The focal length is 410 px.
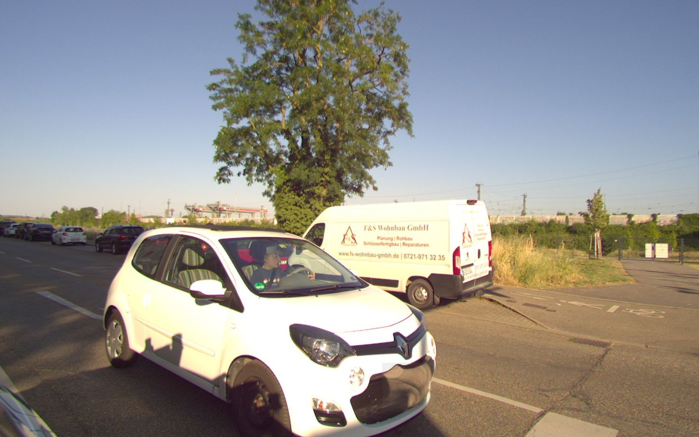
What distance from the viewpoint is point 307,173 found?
20.4 meters

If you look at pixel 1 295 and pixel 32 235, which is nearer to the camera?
pixel 1 295

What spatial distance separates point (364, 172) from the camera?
20735 mm

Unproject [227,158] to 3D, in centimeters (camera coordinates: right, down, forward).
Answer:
(-650, -309, 2138)

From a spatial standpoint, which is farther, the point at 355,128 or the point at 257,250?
the point at 355,128

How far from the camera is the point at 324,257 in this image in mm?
4060

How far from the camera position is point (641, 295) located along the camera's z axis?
11.3 meters

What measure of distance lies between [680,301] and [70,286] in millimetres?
15355

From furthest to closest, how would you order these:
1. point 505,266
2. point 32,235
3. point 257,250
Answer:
point 32,235 > point 505,266 > point 257,250

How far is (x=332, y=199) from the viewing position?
2217 cm

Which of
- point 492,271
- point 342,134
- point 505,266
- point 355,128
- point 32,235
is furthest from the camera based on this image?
point 32,235

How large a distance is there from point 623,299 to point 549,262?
15.2 ft

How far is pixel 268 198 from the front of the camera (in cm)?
2558

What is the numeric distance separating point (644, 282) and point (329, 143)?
570 inches

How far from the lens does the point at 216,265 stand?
189 inches

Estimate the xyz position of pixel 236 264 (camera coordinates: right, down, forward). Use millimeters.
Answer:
(-1454, 570, 5214)

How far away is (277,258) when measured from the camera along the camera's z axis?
4.28 meters

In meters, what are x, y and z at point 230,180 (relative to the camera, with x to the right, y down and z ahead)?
(-6.62, -2.04, 22.43)

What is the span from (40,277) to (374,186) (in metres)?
15.2

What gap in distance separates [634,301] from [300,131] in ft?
55.1

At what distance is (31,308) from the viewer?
701 centimetres

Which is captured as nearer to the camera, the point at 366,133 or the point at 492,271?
the point at 492,271

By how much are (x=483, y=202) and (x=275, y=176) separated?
537 inches
